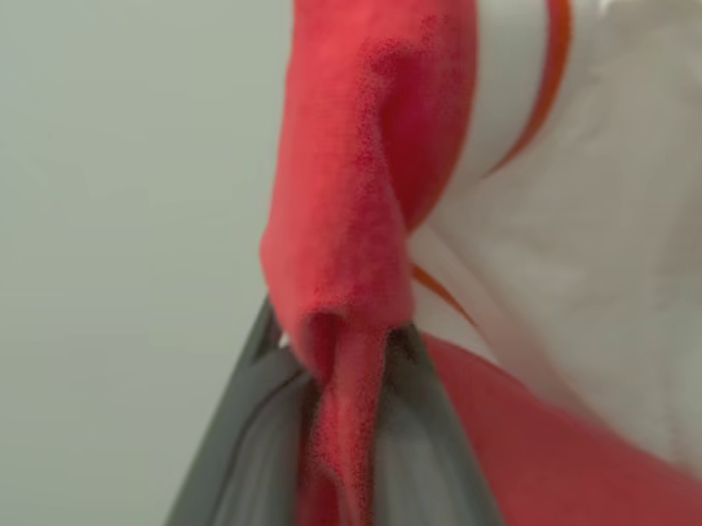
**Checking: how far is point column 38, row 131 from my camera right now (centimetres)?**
Looks like 43.3cm.

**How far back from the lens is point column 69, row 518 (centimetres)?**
Estimated at 44.6cm.

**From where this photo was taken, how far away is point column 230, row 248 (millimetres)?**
Roughly 519mm from the viewpoint.

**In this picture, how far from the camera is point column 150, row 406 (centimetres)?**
Looks like 48.0cm.

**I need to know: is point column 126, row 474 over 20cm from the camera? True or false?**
true

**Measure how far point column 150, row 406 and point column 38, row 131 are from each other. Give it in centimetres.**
Best guess: 22.3cm.

